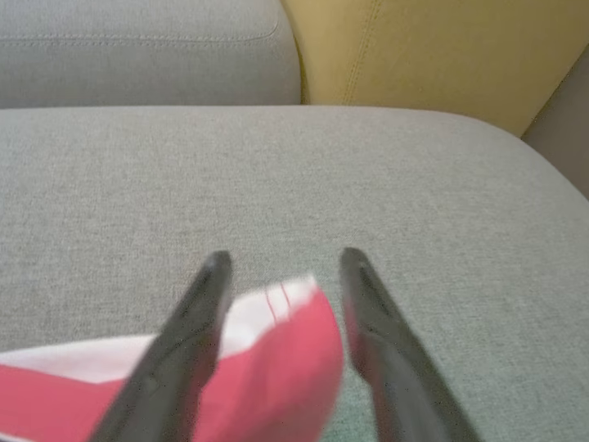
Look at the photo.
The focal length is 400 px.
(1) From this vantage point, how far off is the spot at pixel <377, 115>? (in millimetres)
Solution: about 334 millimetres
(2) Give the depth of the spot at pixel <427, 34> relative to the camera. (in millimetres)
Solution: about 413 millimetres
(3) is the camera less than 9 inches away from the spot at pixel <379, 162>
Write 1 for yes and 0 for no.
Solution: 0
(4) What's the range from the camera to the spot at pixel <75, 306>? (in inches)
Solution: about 6.9 inches
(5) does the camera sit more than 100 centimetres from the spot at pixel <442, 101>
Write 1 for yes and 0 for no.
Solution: 0
